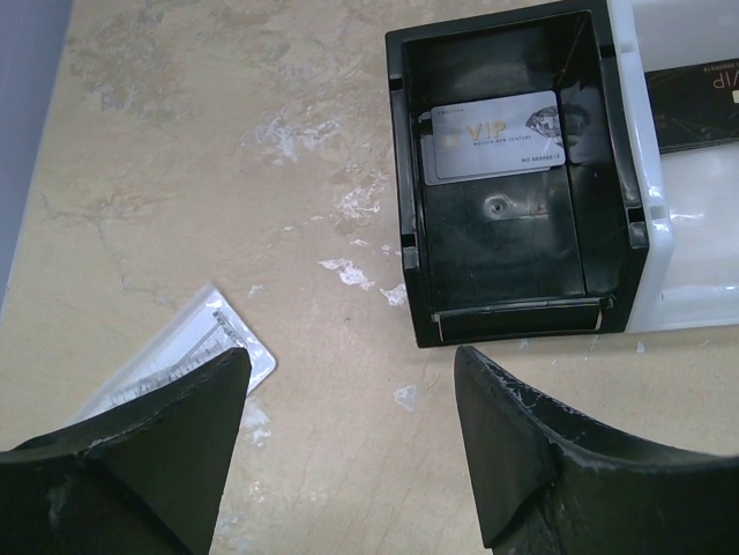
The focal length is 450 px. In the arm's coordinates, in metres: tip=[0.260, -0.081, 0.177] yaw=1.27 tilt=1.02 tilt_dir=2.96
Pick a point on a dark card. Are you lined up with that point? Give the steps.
Dark card: pixel (694, 98)
Where the gripper would land if lowered vertically: (405, 360)
Gap right in the image ~ 0.192 m
Gap up in the image ~ 0.164 m
Image right, in the arm's axes = (cos(yaw), sin(yaw)) = (cos(1.27), sin(1.27)) = (0.296, 0.955)
Image up, in the arm's axes = (-sin(yaw), cos(yaw)) = (-0.955, 0.296)
Move = gap right * image right + gap up * image up = 0.192 * (0.296, 0.955) + 0.164 * (-0.955, 0.296) = (-0.100, 0.232) m
New position = tip + move = (0.260, -0.081) + (-0.100, 0.232) = (0.160, 0.151) m
Distance to move = sqrt((-0.100)**2 + 0.232**2) = 0.253 m
Lined up (within 0.02 m)? 0.253 >= 0.02, so no
